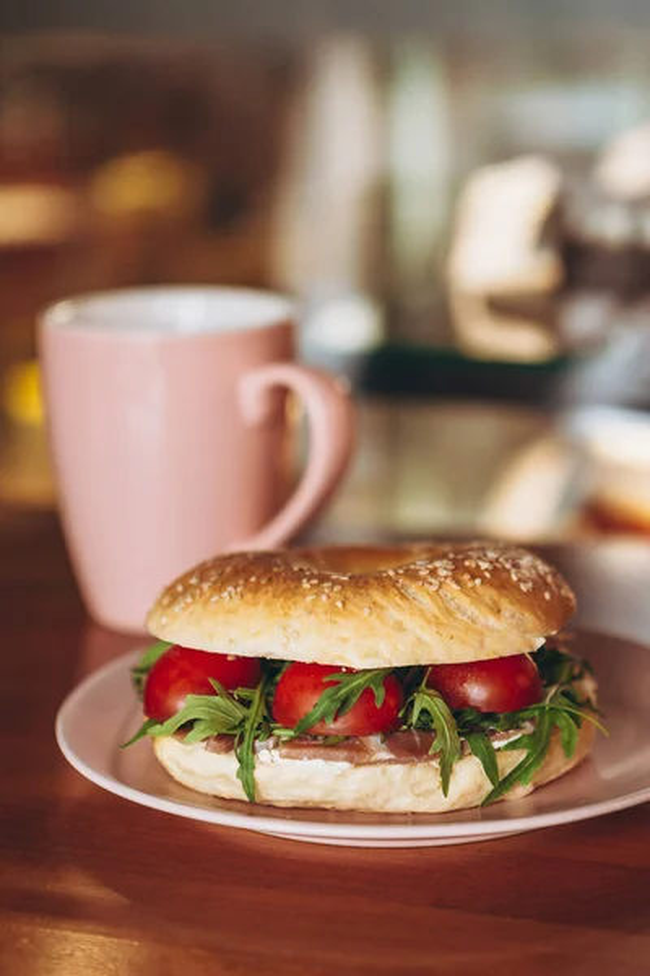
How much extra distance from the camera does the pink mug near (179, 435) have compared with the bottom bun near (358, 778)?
roughly 0.15 m
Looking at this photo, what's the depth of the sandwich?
roughly 0.55 m
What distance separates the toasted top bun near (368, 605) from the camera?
roughly 0.56 m
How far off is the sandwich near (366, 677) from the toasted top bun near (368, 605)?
roughly 0.02 m
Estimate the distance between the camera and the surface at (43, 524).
roughly 0.86 m
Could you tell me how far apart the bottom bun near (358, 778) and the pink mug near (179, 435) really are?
roughly 0.18 m
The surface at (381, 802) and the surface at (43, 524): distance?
roughly 0.34 m
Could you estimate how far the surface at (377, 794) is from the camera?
roughly 0.55 m
